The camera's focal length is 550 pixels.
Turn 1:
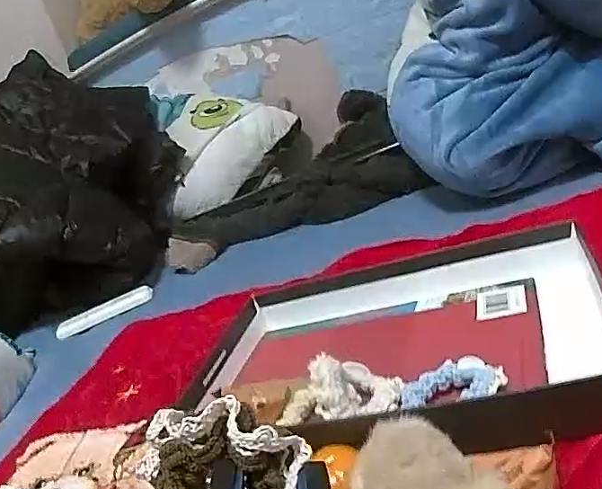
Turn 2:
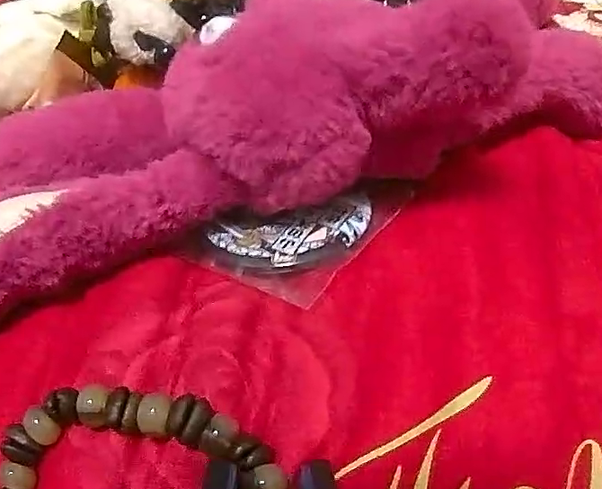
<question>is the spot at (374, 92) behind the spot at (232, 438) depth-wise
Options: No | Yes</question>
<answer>Yes</answer>
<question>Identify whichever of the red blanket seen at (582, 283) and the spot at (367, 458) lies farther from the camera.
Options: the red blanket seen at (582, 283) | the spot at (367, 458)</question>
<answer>the red blanket seen at (582, 283)</answer>
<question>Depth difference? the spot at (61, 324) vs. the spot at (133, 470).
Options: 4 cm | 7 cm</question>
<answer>4 cm</answer>
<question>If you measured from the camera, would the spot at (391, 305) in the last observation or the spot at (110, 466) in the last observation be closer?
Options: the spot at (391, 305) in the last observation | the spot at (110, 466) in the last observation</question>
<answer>the spot at (110, 466) in the last observation</answer>
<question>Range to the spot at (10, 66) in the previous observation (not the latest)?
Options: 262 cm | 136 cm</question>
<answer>136 cm</answer>
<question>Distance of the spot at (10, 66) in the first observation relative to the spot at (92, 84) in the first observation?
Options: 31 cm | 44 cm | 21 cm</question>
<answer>31 cm</answer>
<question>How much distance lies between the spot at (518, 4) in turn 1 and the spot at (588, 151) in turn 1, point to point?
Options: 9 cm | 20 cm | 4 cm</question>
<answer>20 cm</answer>
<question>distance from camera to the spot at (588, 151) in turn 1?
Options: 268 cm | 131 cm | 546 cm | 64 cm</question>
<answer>64 cm</answer>
